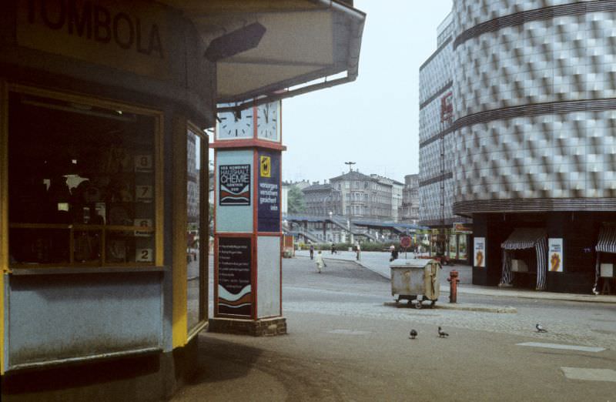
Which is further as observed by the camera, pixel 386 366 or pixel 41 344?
pixel 386 366

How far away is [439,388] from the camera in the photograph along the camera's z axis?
878 centimetres

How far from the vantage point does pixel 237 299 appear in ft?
44.4

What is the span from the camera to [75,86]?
22.1 ft

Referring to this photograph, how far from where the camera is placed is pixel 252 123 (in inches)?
517

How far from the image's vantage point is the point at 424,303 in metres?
23.5

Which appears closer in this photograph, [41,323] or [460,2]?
[41,323]

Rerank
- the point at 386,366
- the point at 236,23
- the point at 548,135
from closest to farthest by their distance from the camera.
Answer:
the point at 236,23
the point at 386,366
the point at 548,135

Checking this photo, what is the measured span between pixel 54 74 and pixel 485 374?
23.1 ft

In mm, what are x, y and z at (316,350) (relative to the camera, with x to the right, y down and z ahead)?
(140, 2574, 11945)

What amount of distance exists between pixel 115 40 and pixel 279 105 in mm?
7027

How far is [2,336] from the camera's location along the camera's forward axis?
6238mm

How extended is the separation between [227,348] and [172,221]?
4449 mm

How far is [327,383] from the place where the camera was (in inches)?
350

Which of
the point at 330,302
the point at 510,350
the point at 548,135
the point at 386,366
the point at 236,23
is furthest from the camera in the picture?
the point at 548,135

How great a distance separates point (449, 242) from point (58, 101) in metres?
58.9

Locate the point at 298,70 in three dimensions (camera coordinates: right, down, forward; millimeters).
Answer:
(-137, -1864, 9875)

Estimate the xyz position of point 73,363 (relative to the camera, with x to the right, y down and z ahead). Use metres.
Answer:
(-2.27, 1.57, 6.69)

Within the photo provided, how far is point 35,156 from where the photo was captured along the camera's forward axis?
269 inches

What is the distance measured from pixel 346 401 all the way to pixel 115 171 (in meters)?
3.67

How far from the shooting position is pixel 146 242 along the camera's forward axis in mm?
7547

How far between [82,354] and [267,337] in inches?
264

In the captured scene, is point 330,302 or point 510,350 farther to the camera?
point 330,302
